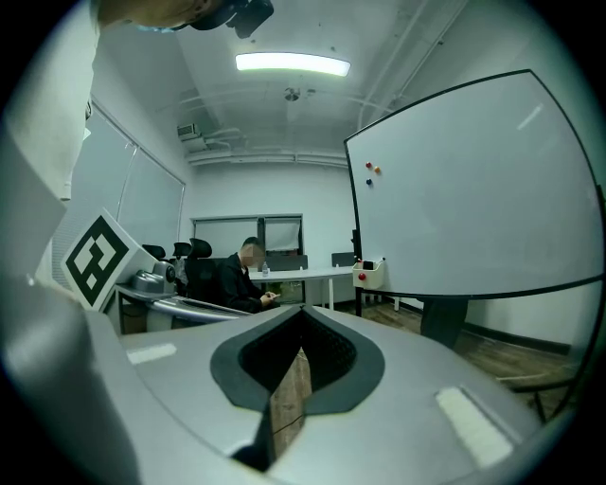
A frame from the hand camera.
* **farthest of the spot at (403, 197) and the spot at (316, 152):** The spot at (316, 152)
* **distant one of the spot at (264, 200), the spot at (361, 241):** The spot at (264, 200)
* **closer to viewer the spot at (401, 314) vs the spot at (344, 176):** The spot at (401, 314)
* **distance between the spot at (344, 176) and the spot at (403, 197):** 2.55 meters
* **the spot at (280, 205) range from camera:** 2.59 meters
